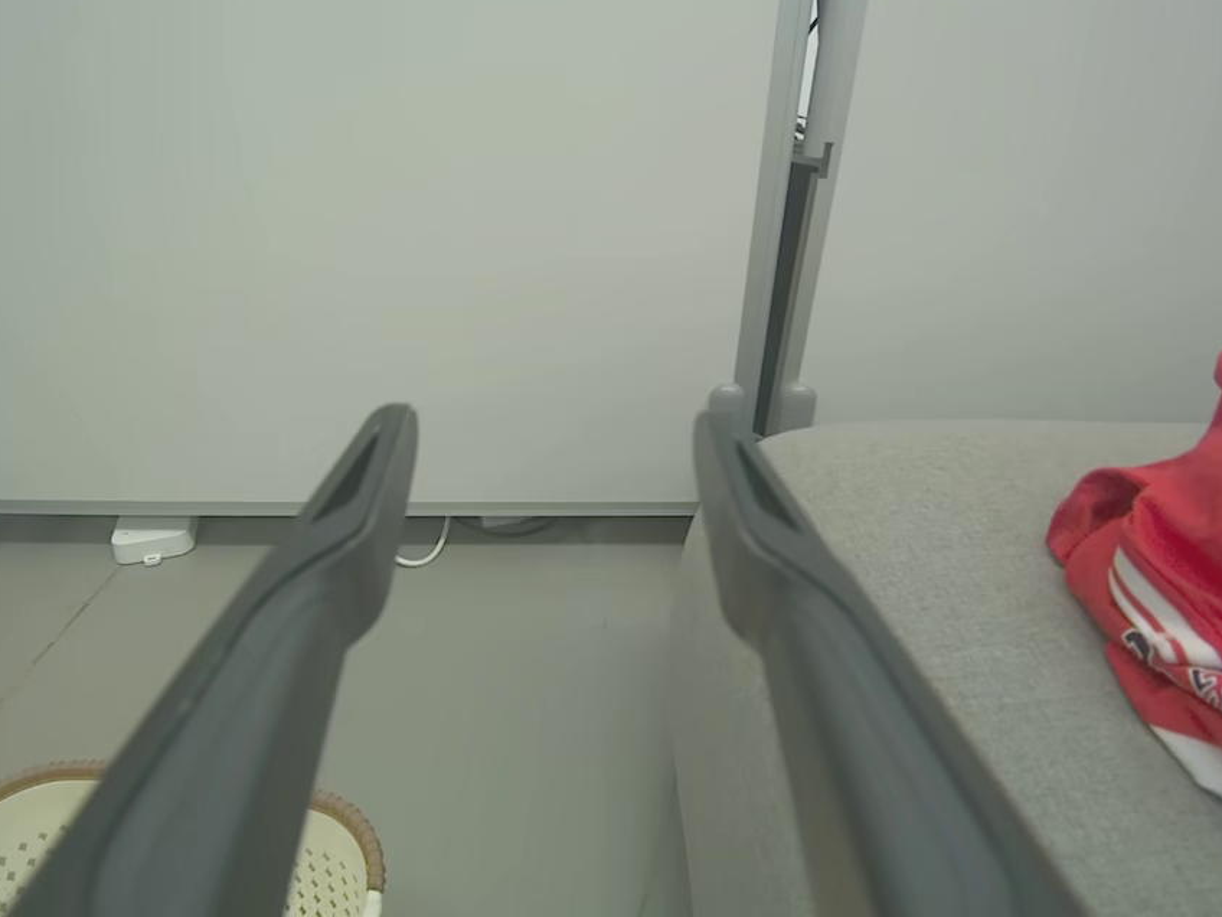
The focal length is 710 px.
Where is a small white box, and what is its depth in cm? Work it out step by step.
Pixel: (153, 539)
Edge pixels: (111, 540), (195, 540)
Size in pixels = 195 - 111 = 84 px
Actual size ≈ 10.0 cm
Distance = focal length * actual size / size in pixels = 710 * 10.0 / 84 = 84.5 cm
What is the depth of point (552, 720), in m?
0.680
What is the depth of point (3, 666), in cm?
72.9
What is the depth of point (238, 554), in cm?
89.8
